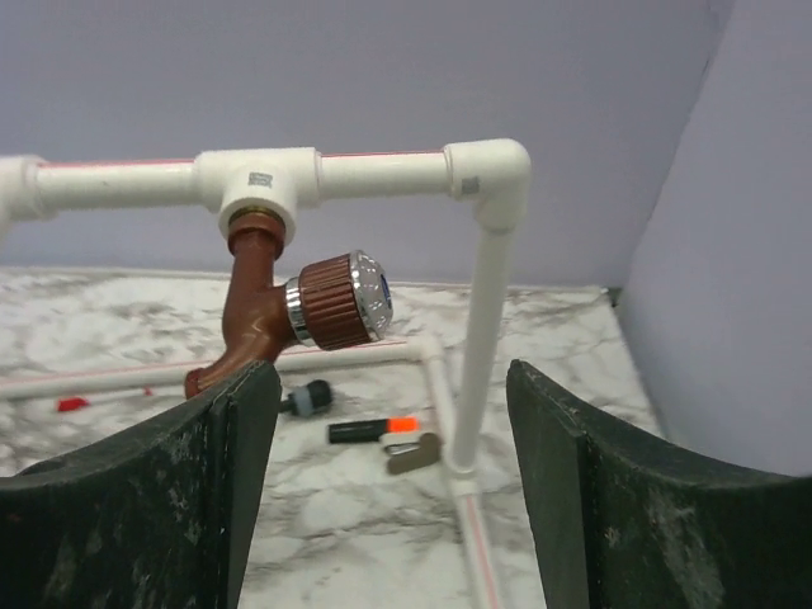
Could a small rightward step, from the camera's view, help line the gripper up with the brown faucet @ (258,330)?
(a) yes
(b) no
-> b
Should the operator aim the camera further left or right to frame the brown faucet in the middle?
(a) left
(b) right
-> a
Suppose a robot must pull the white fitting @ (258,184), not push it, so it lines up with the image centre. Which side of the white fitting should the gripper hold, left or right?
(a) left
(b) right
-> b
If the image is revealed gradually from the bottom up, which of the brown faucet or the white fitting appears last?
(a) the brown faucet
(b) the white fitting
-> b
